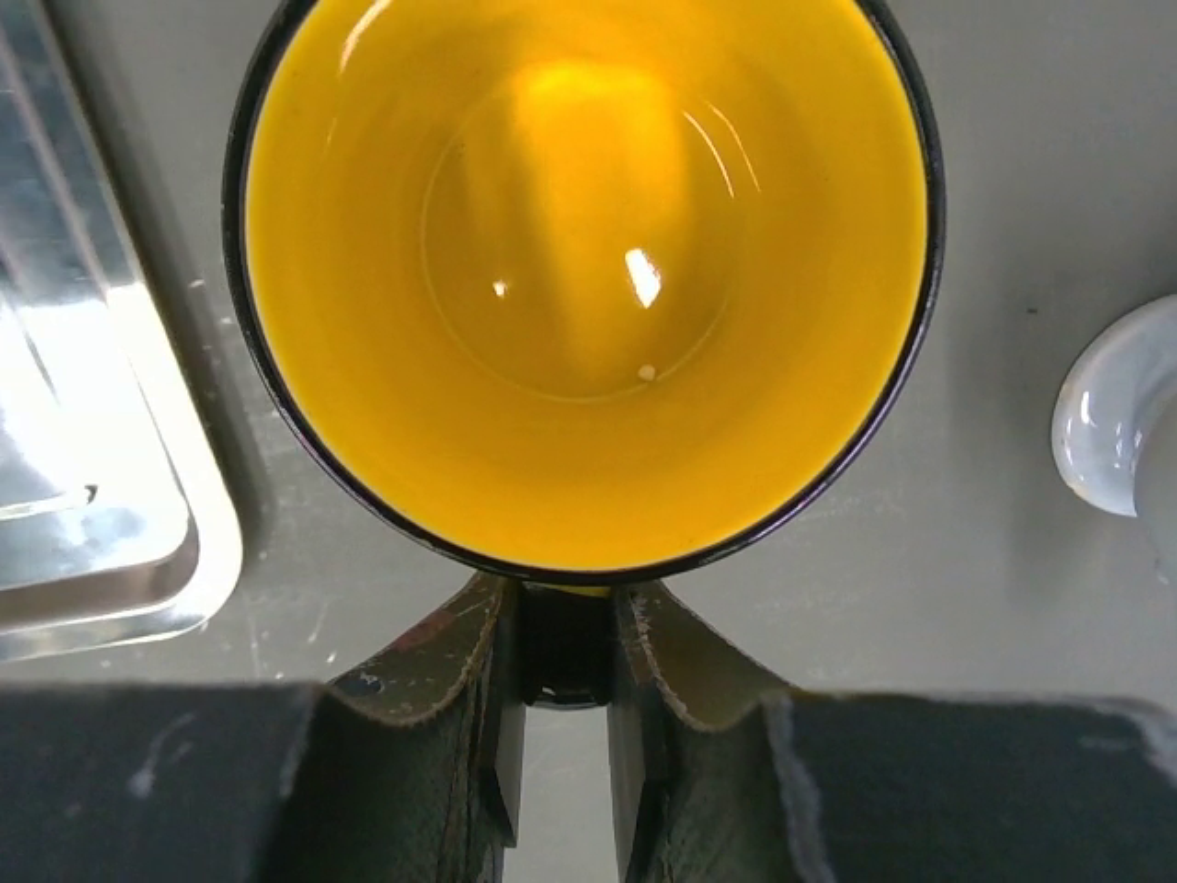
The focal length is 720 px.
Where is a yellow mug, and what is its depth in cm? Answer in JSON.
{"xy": [585, 265], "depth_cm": 14.9}
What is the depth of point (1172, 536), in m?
0.171
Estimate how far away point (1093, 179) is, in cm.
17.9
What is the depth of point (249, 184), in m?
0.085
